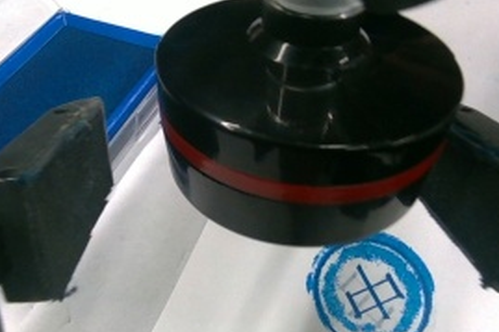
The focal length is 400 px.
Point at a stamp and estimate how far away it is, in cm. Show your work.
Pixel: (370, 282)
Edges: (318, 309), (433, 280)
Size in the image = √((433 − 318)² + (309 − 280)²) = 119 px
True size ≈ 4.3 cm
Depth = focal length × true size / size in the image = 400 × 4.3 / 119 = 14.5 cm
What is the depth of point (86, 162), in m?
0.088
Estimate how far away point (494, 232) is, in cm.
7.4
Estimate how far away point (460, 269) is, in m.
0.146
